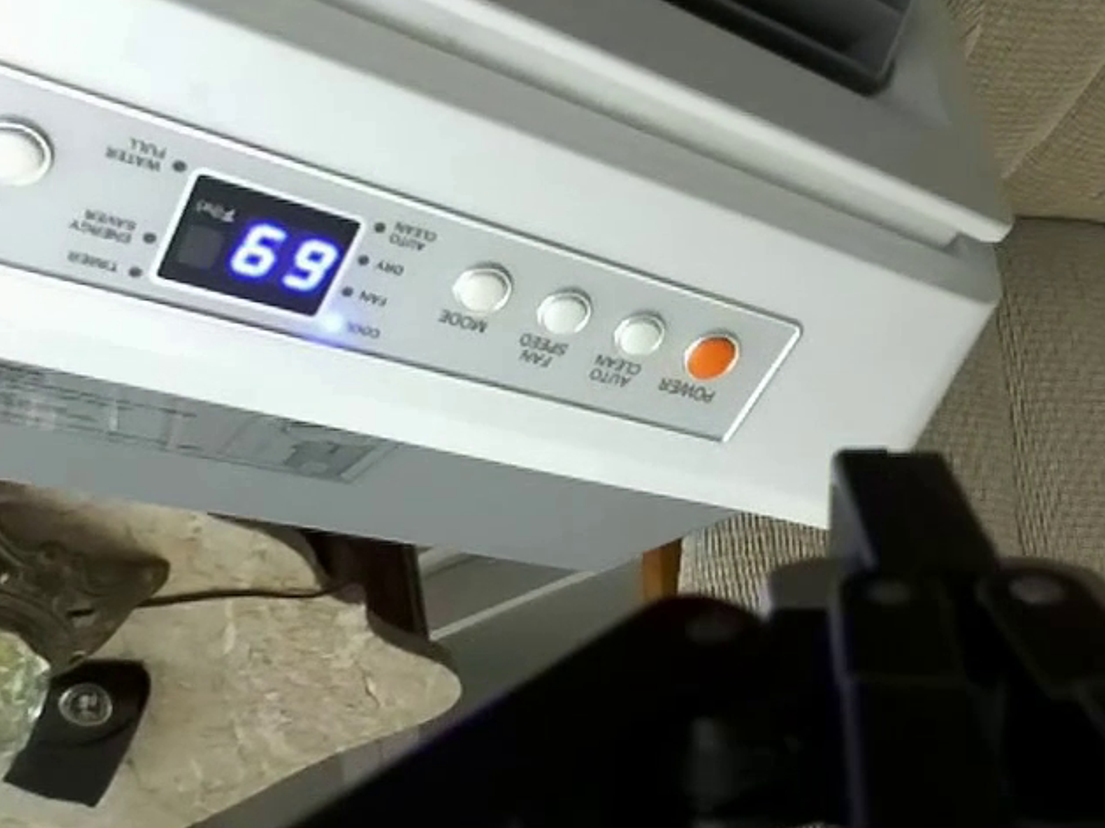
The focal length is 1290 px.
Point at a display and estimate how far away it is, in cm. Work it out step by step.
Pixel: (255, 248)
Edges: (177, 224), (336, 273)
Apparent size = √((336 - 177)² + (273 - 224)²) = 166 px
True size ≈ 3.8 cm
Depth = focal length · true size / apparent size = 1290 · 3.8 / 166 = 29.5 cm
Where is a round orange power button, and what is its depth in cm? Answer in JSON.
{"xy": [715, 348], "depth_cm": 37.9}
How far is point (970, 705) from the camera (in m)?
0.10
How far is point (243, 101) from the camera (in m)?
0.28
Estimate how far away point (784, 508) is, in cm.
43.5
